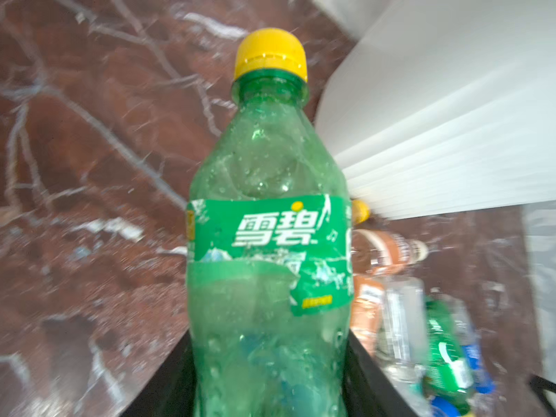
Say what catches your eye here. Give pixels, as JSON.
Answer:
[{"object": "green bottle", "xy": [269, 252]}]

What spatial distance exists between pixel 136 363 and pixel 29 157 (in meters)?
0.193

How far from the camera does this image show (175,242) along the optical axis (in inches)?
9.32

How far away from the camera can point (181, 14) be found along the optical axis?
0.966 feet

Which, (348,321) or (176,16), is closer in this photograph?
(348,321)

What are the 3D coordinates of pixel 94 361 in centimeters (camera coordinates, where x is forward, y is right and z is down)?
(18.9, -15.3, 11.9)

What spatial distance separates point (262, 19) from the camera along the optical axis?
14.13 inches

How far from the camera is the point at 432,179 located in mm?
249

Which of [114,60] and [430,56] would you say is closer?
[430,56]

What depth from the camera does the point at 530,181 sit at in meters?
0.213

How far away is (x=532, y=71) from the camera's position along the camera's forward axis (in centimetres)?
14.4

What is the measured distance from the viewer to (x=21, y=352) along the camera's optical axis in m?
0.170

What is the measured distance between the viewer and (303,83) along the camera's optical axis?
80 millimetres

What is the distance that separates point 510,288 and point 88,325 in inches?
30.80

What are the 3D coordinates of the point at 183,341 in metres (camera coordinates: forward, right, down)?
(0.083, -0.034, 0.044)

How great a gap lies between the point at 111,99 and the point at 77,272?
161mm

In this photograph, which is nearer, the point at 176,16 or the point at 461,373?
the point at 176,16

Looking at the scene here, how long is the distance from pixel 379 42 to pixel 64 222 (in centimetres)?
35.4
